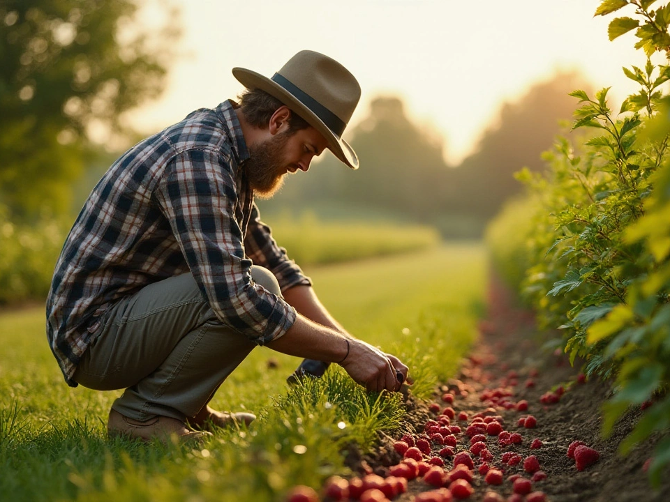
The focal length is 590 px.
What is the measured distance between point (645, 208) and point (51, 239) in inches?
523

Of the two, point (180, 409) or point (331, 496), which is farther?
point (180, 409)

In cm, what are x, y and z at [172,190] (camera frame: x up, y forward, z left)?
(26, 257, 70)

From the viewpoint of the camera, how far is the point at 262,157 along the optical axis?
2.95 meters

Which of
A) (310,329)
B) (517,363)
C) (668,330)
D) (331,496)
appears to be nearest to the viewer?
(668,330)

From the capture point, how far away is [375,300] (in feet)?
32.7

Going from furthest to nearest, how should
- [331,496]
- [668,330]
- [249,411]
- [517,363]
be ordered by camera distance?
[517,363]
[249,411]
[331,496]
[668,330]

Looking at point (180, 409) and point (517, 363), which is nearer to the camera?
point (180, 409)

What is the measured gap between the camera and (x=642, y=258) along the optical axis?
173 centimetres

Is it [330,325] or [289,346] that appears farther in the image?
[330,325]

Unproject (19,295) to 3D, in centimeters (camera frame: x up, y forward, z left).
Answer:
(-86, 1185, 613)

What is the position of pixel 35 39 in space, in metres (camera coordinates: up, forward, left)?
(7.63, 21.84, 10.73)

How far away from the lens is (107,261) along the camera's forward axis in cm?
277

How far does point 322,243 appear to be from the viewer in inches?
936

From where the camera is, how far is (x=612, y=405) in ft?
4.97

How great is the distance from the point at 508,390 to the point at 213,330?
246 cm

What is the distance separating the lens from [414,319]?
5.90 metres

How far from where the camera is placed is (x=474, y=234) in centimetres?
5996

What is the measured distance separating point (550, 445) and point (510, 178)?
61.2 meters

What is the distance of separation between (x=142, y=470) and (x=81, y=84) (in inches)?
924

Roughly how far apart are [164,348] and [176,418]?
339 millimetres

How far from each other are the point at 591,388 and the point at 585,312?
169 cm

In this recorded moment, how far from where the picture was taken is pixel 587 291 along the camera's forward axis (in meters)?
3.19
